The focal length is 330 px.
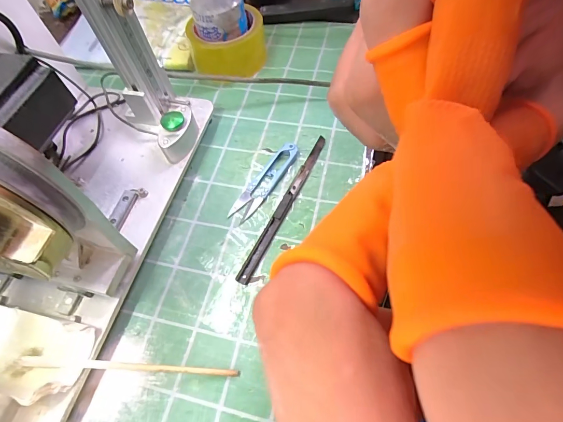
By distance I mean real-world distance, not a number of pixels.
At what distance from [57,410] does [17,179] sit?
0.178m

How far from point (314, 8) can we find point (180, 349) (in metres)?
0.456

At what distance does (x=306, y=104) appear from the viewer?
15.65 inches

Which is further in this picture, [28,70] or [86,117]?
[86,117]

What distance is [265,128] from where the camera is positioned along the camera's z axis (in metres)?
0.385

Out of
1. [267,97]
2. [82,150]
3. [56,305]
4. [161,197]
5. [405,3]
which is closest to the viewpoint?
[405,3]

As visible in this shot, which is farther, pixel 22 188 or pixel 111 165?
pixel 111 165

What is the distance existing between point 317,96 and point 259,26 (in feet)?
0.366

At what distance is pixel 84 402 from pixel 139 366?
5.6 cm

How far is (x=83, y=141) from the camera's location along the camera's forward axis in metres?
0.371

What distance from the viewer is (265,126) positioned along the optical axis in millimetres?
386

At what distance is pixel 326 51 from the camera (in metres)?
0.444

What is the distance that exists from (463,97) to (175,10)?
0.531m

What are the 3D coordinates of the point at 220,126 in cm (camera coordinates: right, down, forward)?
(-7.2, -10.0, 39.1)

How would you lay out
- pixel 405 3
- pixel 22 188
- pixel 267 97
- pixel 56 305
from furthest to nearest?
1. pixel 267 97
2. pixel 56 305
3. pixel 22 188
4. pixel 405 3

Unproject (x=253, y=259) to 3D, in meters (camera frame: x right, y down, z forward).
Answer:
(-0.026, 0.044, 0.302)

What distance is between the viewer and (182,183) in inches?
13.91

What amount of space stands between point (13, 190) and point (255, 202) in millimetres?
204

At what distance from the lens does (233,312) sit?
281 mm

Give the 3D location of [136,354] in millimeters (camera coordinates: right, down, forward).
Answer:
(-118, 116, 270)

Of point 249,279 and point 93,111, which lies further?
point 93,111

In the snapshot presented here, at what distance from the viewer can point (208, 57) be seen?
40.7 cm

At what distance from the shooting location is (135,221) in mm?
311
